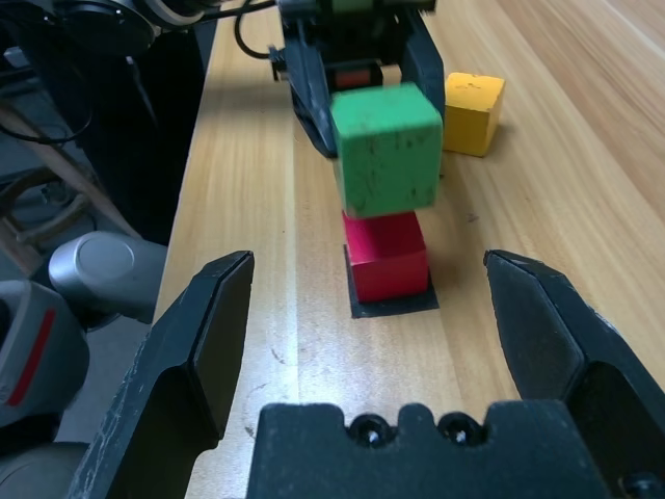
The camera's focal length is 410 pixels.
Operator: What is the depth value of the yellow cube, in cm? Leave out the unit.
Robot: 27.0
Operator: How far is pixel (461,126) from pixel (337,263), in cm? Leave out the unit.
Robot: 12.9
